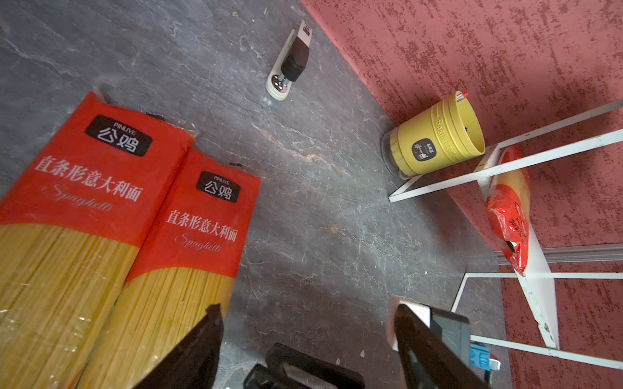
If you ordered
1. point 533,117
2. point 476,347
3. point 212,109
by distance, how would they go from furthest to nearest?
point 533,117
point 212,109
point 476,347

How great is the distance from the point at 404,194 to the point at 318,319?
267 millimetres

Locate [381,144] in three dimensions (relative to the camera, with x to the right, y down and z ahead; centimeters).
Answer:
(16.0, -10.0, 48.3)

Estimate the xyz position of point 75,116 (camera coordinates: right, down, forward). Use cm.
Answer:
(-18.3, -5.6, 17.1)

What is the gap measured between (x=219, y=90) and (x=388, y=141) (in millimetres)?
343

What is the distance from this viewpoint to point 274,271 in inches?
10.35

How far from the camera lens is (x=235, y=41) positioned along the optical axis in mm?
316

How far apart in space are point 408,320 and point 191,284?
6.87 inches

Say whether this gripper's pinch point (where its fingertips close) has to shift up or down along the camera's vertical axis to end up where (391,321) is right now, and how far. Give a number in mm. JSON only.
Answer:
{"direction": "down", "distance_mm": 36}

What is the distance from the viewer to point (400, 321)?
89 millimetres

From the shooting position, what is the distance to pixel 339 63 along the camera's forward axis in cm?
46.9

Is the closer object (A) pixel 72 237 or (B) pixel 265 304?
(A) pixel 72 237

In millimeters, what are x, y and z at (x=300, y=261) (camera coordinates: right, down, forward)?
(-11, 84, 289)

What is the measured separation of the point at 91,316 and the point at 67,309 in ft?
0.043

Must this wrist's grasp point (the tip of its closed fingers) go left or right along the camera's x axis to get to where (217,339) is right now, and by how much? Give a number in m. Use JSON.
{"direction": "left", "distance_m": 0.036}

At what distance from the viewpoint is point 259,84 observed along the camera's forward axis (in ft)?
1.055

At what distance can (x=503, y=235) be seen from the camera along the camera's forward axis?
27.0cm

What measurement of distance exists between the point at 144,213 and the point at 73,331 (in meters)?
0.080

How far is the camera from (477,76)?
1.458 ft

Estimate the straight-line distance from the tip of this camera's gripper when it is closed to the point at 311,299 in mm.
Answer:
205

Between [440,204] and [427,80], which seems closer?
[427,80]

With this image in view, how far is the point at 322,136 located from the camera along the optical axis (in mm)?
378

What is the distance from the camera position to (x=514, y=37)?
383 millimetres

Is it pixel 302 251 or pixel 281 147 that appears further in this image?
pixel 281 147

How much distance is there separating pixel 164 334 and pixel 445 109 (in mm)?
468

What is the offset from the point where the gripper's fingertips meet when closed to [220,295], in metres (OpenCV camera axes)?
(-0.080, 0.036, 0.106)

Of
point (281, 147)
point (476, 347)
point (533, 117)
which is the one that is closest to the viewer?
point (476, 347)
